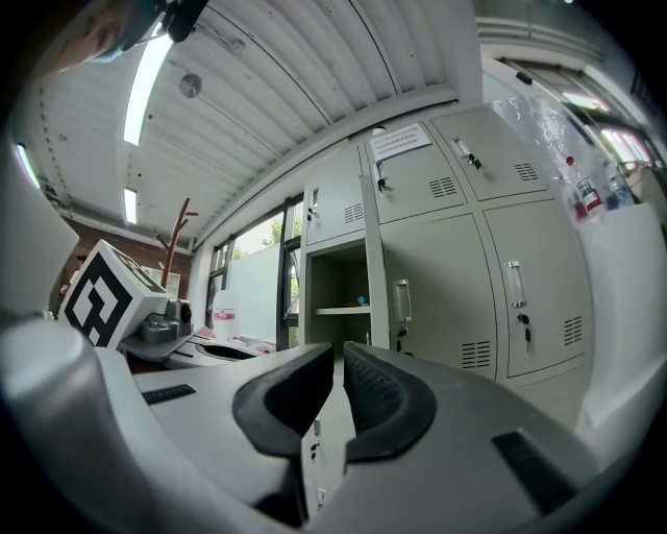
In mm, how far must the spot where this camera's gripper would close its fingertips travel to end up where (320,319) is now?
530

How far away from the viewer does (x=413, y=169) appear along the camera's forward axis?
17.24 inches

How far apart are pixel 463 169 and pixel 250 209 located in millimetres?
2487

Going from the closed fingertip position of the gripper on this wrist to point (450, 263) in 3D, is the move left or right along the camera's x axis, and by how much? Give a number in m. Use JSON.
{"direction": "right", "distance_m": 0.291}

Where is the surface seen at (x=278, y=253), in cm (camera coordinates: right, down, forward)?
(-70.8, -14.0, 192.0)

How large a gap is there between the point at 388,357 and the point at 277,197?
7.417 feet

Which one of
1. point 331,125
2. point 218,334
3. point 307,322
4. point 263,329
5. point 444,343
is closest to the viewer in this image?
point 444,343

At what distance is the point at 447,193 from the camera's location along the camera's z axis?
368 millimetres

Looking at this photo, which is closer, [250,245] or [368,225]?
[368,225]

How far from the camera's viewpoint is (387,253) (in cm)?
42.9

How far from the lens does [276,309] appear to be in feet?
5.197

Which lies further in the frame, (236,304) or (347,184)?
(236,304)

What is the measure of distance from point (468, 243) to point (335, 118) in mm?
1733

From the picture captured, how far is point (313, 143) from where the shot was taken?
1385mm

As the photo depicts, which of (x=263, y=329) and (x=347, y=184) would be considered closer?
(x=347, y=184)

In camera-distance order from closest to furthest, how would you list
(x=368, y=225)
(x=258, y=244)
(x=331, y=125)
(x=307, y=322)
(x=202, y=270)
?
(x=368, y=225), (x=307, y=322), (x=331, y=125), (x=258, y=244), (x=202, y=270)

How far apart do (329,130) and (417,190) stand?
1463 millimetres

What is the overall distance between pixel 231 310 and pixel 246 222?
1.766 metres

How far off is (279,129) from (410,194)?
171.9cm

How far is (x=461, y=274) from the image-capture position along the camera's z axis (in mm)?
317

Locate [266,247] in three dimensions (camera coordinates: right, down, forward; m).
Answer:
(-0.965, -0.244, 2.103)

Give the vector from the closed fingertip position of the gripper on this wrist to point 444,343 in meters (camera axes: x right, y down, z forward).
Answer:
(0.263, 0.131, 0.195)

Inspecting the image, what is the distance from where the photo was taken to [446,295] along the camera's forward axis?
326mm

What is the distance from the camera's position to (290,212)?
1928mm

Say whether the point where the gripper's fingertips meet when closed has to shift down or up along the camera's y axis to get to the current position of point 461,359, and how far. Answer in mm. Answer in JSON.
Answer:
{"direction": "down", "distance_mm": 164}

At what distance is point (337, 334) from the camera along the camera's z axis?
716 mm

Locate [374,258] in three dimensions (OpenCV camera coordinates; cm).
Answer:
(5.1, -0.9, 19.9)
